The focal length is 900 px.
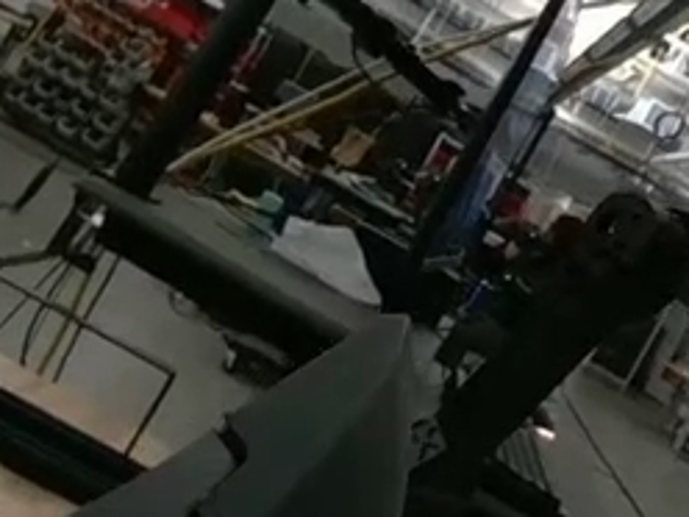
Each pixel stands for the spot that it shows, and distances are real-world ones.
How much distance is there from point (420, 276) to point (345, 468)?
1.18 metres

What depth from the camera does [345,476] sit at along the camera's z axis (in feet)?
0.25

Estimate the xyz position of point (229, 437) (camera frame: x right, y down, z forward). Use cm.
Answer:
(-0.9, 1.5, 7.7)

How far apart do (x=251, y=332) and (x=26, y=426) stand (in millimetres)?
324

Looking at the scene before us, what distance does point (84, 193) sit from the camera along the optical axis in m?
1.11

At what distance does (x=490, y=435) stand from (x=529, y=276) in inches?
4.88

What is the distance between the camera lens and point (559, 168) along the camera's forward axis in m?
5.32

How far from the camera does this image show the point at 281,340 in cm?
104.5

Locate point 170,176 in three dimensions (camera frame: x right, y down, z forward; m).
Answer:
(-0.238, -0.118, 1.323)

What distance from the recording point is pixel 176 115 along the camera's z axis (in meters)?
1.16

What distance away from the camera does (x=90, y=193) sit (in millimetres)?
1106

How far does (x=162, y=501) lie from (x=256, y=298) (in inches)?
38.58

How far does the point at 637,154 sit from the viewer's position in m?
5.25

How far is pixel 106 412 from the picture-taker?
880mm

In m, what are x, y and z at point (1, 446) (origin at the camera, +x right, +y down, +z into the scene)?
(-0.250, 0.138, 0.731)

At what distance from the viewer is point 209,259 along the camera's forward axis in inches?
41.57

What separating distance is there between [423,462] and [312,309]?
381 mm
